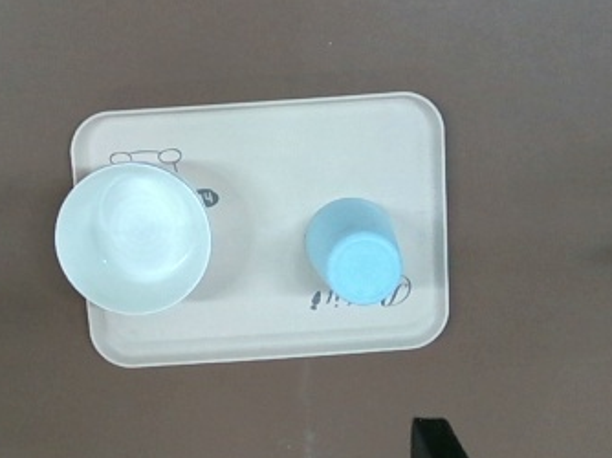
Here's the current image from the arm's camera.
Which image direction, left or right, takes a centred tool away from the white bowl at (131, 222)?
Right.

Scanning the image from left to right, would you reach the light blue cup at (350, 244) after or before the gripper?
After.

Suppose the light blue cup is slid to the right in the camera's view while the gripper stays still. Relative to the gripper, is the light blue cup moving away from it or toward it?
Away from it.

